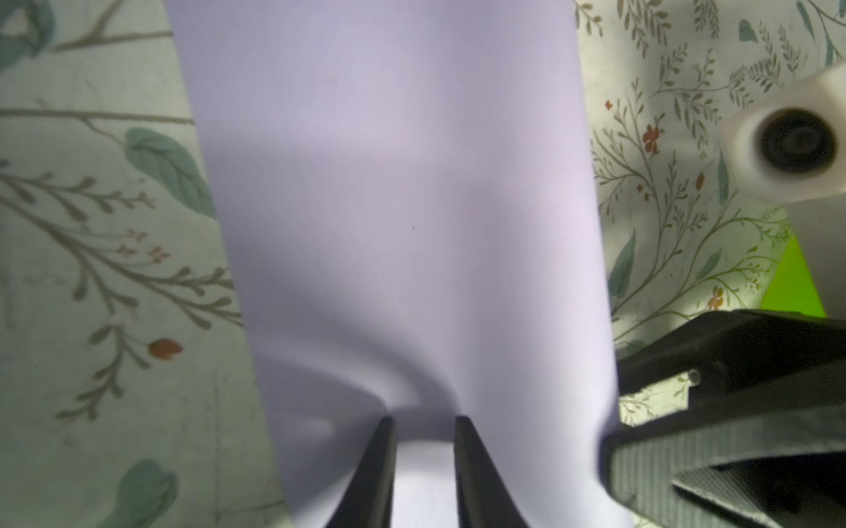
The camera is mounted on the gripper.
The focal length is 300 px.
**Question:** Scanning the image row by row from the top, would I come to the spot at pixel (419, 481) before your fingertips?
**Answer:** No.

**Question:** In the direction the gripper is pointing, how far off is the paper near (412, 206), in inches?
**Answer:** 0.9

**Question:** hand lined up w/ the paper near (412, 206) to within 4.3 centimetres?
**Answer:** No.

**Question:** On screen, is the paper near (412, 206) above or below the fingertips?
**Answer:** Above.

